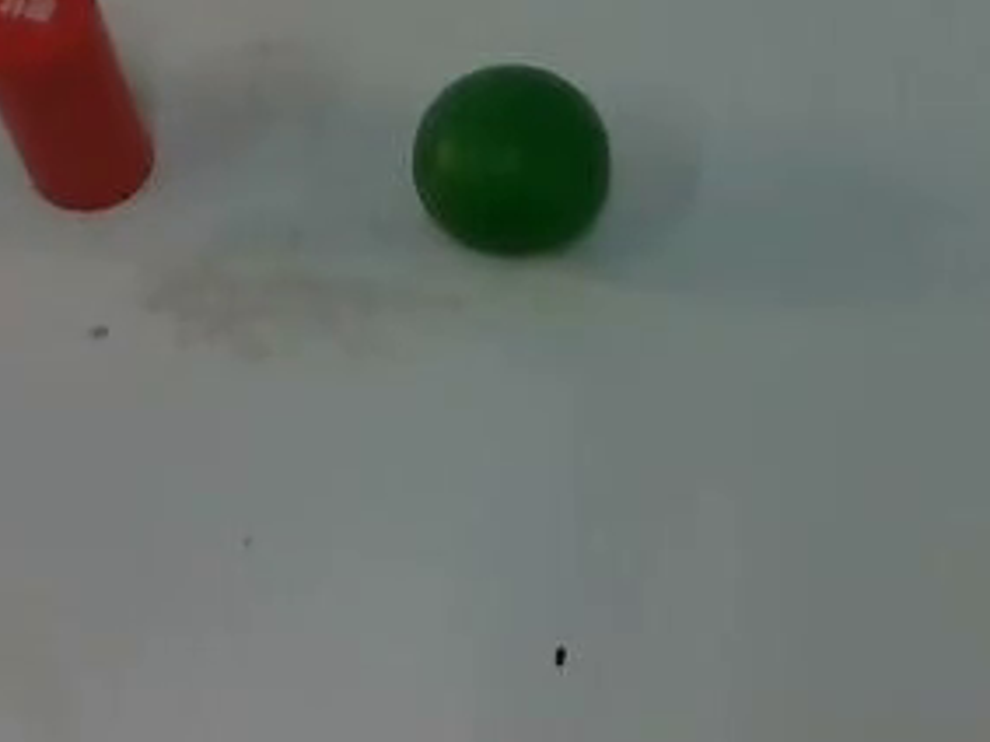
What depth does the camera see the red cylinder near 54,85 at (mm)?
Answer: 453 mm
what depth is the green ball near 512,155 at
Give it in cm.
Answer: 46.3 cm
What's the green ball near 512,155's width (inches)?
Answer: 1.7 in
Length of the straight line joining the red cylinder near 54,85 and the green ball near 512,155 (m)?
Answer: 0.097 m
